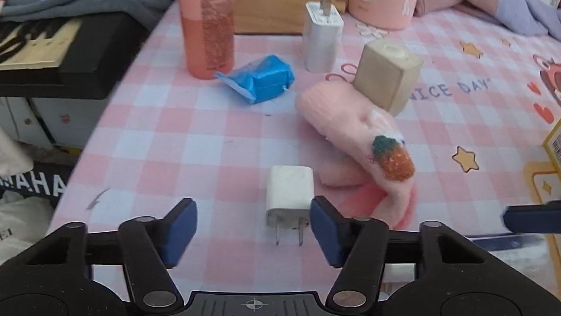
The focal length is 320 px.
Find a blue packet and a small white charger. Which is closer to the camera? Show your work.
Blue packet: pixel (259, 78), depth ≈ 24.0 cm
Small white charger: pixel (290, 194), depth ≈ 17.1 cm
Compare the depths: 17.1 < 24.0
Closer to the camera: small white charger
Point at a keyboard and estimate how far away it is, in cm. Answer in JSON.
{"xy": [38, 52], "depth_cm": 28.5}
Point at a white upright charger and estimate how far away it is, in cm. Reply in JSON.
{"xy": [322, 35], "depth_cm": 25.7}
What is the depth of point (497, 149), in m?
0.227
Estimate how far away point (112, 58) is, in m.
0.295
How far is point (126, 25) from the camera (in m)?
0.314
